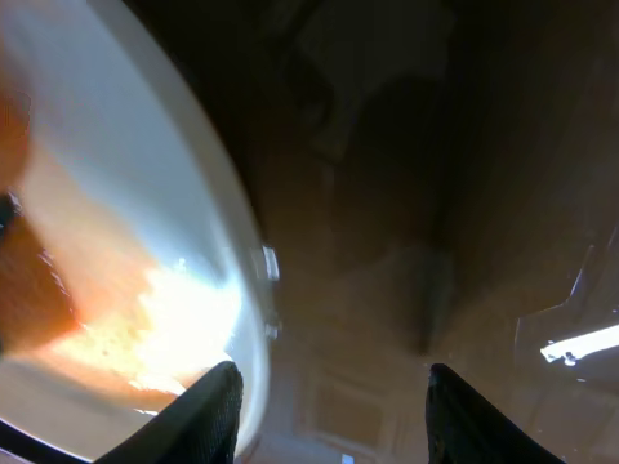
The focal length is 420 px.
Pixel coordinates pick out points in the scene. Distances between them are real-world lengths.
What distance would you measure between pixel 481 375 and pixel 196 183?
0.281ft

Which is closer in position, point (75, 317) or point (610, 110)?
point (610, 110)

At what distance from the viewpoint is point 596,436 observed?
0.101m

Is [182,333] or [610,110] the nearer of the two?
[610,110]

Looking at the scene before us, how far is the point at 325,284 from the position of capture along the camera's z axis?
0.352 feet

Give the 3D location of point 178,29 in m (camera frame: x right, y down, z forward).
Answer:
(-0.027, -0.042, 0.087)

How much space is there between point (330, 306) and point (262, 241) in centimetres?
2.5

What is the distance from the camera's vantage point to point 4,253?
0.130 metres

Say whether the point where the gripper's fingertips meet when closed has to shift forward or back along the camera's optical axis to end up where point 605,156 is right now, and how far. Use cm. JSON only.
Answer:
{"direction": "back", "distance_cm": 2.4}

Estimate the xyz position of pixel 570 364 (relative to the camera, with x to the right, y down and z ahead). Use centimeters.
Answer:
(6.0, 3.0, 9.2)

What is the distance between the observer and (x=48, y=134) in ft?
0.381

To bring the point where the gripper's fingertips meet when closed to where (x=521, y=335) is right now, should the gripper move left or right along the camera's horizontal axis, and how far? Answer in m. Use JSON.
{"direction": "right", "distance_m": 0.043}

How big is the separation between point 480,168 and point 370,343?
0.179ft

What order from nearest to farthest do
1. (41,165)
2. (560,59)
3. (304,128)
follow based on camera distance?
(560,59) → (304,128) → (41,165)

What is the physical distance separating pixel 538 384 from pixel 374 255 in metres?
0.050

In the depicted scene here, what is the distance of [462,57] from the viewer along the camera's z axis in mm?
72

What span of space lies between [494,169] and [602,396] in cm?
6.3

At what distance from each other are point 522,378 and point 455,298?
0.027 metres

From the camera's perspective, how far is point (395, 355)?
10.8 cm

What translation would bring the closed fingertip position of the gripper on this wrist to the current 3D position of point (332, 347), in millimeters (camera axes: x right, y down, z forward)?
(2, -2, 22)

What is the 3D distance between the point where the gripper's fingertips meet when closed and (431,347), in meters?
0.027

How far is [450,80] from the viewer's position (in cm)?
7.5

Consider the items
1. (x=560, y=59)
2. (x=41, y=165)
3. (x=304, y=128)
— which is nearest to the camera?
(x=560, y=59)

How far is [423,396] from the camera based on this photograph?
112mm

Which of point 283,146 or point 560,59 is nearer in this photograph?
point 560,59

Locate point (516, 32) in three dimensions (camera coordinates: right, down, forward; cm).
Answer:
(3.4, -3.3, 6.7)

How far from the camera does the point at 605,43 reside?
0.207 feet
